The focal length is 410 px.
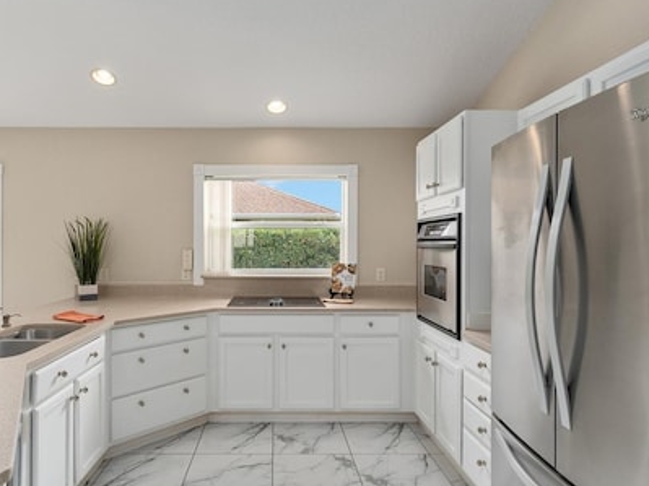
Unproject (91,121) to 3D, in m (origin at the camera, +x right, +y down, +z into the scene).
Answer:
(-1.87, -0.97, 3.12)

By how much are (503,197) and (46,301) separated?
3418mm

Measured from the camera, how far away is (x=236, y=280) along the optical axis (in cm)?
340

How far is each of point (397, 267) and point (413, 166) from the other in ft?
2.81

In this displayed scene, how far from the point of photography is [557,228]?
1.12 m

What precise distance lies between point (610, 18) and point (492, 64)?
81 cm

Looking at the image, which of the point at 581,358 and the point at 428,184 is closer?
the point at 581,358

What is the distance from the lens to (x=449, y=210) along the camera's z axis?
247 cm

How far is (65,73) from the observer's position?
260cm

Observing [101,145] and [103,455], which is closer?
[103,455]

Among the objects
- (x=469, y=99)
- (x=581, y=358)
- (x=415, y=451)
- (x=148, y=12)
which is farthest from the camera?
(x=469, y=99)

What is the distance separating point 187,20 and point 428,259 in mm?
2008

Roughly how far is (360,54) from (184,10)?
1073mm

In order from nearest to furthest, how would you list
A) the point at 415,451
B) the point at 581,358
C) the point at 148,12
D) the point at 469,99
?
1. the point at 581,358
2. the point at 148,12
3. the point at 415,451
4. the point at 469,99

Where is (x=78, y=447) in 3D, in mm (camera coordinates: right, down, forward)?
(-1222, 1016, 1906)

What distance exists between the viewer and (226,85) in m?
2.83

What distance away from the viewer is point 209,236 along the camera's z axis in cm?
341

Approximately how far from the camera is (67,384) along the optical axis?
181 centimetres

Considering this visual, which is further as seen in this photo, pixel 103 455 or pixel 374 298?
pixel 374 298

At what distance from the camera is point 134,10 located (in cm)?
217

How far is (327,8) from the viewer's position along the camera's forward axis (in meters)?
2.26

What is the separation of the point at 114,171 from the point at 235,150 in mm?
1011

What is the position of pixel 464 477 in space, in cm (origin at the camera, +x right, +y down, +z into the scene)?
(72, 124, 226)
